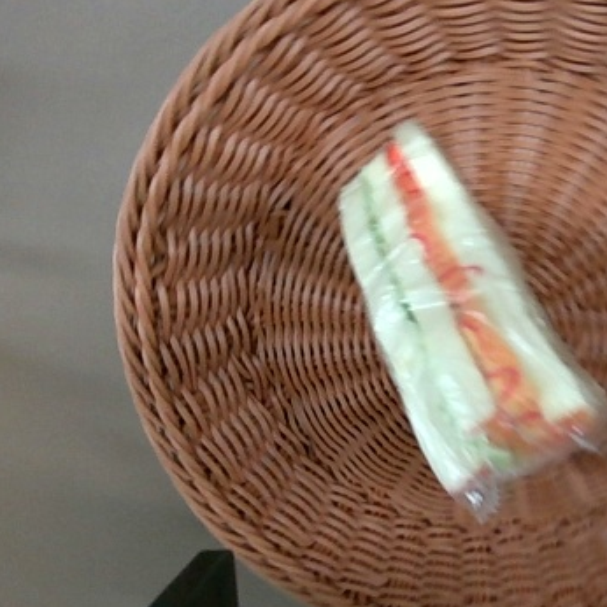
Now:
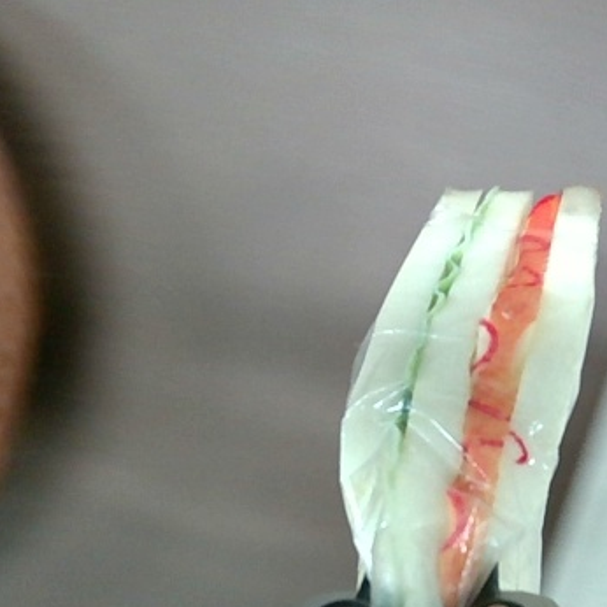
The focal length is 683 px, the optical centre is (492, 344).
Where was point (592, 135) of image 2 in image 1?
out of view
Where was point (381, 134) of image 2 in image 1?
out of view
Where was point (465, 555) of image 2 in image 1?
moved
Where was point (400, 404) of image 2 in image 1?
moved
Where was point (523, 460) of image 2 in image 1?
moved
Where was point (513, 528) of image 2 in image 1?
moved
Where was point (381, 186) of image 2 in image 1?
out of view
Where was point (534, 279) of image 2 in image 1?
moved
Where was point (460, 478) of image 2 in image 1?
moved
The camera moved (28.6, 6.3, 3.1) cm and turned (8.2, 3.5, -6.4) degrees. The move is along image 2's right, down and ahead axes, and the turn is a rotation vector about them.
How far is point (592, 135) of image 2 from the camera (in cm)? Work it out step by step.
Same point in image 1: out of view, so can't triangulate
Depth by eye: about 27.0 cm
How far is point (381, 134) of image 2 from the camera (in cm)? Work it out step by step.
Same point in image 1: out of view, so can't triangulate
Depth by eye: about 27.1 cm
